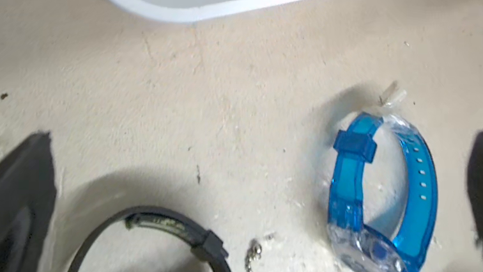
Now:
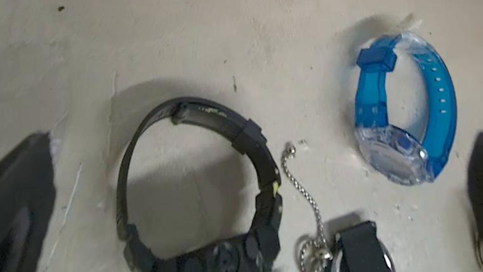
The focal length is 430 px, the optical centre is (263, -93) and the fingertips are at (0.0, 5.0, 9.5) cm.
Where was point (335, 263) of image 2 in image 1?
out of view
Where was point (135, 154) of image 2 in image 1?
[83, 266]
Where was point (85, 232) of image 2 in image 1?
out of view
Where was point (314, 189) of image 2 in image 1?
out of view
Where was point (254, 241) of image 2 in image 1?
out of view
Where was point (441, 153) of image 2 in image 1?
[418, 251]
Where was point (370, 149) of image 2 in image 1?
[341, 251]
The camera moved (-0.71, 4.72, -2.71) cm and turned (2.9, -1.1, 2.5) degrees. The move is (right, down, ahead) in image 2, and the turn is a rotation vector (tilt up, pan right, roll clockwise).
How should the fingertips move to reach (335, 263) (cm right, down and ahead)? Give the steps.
Same point in image 1: out of view, so can't triangulate
Estimated depth ≈ 21.7 cm
Right of the camera ≈ 3.7 cm
Down from the camera ≈ 16.9 cm
From the fingertips = (right, down, depth) − fingertips = (3.7, 16.9, 21.7) − (0.0, 5.0, 9.5) = (3.7, 11.9, 12.2) cm
Between the fingers? no
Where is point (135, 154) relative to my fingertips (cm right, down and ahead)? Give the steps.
Same point in image 1: (83, 266)
Lens distortion: small
Without the rotation = (83, 266) rotated by (-2.9, 1.1, -2.5) degrees = (102, 309)
Parallax in y = 309 − 154 = 155 px
Pixels from centre = 309 − (-93) = 402 px
Depth = (focal length × move down − pixels from centre × move ahead) ÷ parallax = (430 × 4.72 − 402 × (-2.71)) ÷ 155 = (2029.6 − (-1089.42)) ÷ 155 = 3119.02 ÷ 155 = 20.1 cm
Right of the camera ≈ -6.0 cm
Down from the camera ≈ 10.8 cm
From the fingertips = (right, down, depth) − fingertips = (-6.0, 10.8, 20.1) − (0.0, 5.0, 9.5) = (-6.0, 5.8, 10.6) cm
Between the fingers? no
